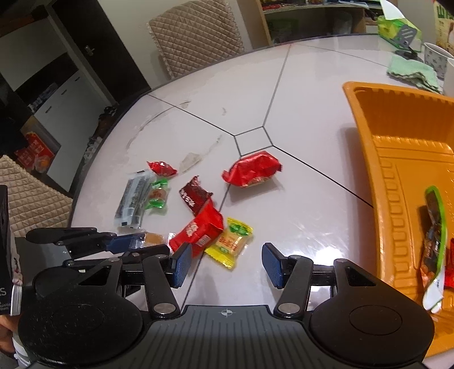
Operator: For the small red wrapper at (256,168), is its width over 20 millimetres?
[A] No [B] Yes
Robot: [B] Yes
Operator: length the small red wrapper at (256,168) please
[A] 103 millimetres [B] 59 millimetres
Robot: [B] 59 millimetres
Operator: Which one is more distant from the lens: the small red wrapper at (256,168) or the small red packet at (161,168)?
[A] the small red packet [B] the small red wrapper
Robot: [A] the small red packet
